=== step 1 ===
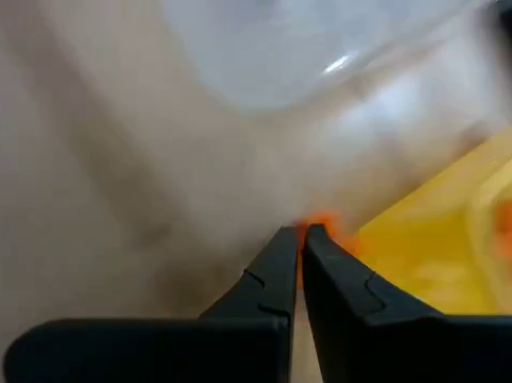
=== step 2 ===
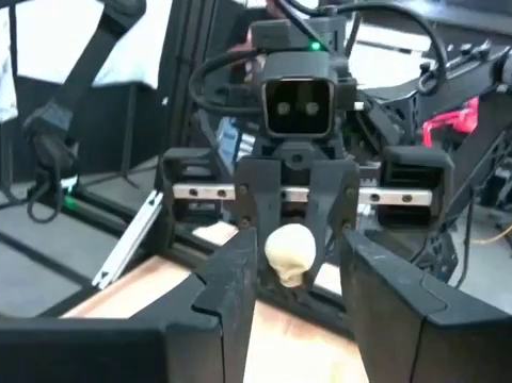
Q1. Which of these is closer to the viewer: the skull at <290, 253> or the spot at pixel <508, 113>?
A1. skull at <290, 253>

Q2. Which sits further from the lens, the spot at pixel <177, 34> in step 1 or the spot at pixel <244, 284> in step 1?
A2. spot at pixel <177, 34> in step 1

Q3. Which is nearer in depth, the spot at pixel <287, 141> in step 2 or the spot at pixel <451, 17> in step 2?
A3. spot at pixel <287, 141> in step 2

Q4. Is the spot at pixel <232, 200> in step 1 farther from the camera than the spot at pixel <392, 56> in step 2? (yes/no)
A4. No

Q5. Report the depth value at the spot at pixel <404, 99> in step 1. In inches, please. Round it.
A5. 6

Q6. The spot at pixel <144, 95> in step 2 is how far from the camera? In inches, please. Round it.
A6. 125

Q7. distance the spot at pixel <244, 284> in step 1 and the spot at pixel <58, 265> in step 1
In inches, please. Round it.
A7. 2

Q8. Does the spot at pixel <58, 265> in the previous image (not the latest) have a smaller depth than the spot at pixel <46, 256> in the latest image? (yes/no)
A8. Yes

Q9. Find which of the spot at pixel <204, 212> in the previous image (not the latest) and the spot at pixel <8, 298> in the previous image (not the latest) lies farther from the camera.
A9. spot at pixel <204, 212> in the previous image (not the latest)

